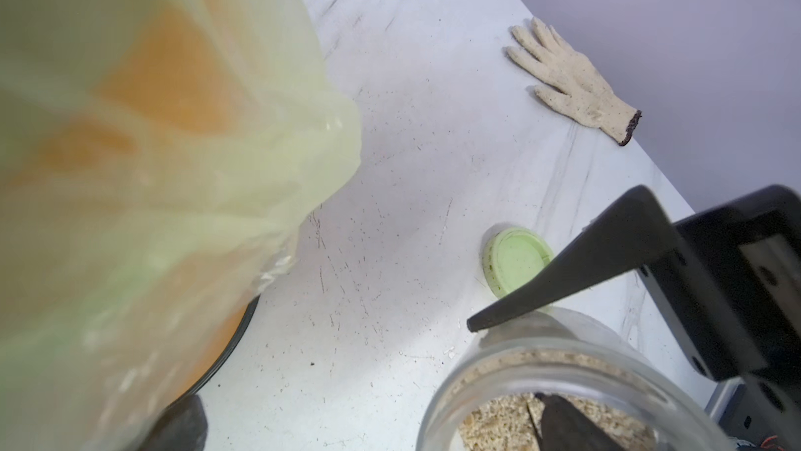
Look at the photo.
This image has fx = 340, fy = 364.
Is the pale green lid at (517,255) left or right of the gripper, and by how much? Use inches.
right by 5.6
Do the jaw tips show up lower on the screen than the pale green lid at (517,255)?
yes
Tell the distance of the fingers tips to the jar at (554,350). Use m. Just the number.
0.057
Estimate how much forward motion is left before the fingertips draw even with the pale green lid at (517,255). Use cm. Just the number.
23.3
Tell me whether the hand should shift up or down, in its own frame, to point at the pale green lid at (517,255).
down
